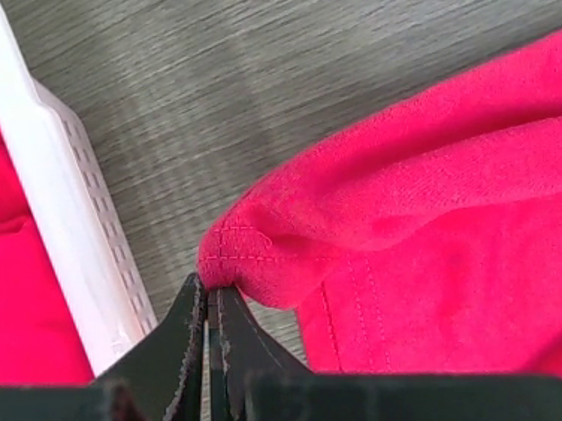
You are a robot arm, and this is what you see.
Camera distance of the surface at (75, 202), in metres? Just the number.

0.149

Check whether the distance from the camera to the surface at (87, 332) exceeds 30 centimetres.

Nope

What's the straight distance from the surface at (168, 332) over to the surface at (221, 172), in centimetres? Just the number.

15.0

